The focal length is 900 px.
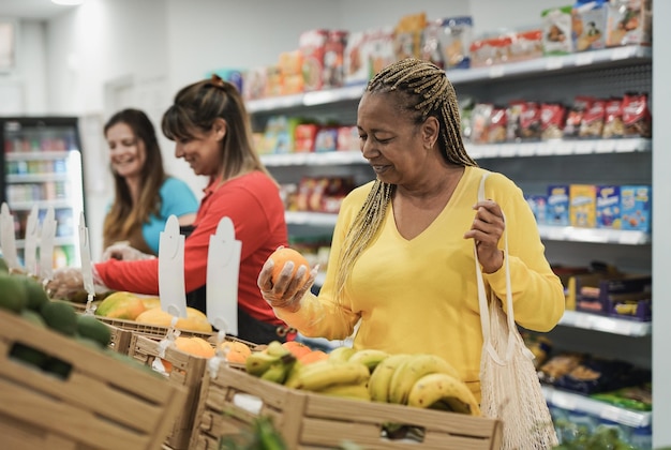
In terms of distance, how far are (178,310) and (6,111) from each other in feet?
26.9

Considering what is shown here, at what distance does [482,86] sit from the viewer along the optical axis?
16.9 ft

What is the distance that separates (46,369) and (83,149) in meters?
7.84

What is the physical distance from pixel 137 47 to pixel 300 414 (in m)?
6.53

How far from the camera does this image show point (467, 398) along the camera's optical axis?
1542 millimetres

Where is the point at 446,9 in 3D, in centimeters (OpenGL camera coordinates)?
(75, 146, -609)

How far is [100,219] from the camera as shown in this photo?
8.99m

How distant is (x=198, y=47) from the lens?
699 centimetres

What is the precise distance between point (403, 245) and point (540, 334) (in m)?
2.99

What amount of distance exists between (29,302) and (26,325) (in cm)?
25

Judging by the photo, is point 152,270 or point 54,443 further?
point 152,270

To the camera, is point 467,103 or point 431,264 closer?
point 431,264

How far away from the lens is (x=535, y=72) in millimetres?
4500

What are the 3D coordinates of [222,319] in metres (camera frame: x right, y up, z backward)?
(-0.23, -0.19, -1.82)

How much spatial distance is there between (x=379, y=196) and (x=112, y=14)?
20.7ft

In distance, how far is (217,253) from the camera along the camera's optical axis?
6.09 ft

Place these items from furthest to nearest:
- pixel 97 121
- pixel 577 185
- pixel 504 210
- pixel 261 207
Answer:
pixel 97 121
pixel 577 185
pixel 261 207
pixel 504 210

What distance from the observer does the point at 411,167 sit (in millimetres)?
2004

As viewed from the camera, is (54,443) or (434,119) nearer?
(54,443)

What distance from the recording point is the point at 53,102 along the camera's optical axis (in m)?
9.68

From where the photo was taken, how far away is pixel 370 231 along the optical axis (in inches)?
83.4

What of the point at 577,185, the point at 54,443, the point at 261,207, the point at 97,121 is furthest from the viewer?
the point at 97,121

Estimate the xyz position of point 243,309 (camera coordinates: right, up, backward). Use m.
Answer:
(-0.29, -0.26, -2.80)
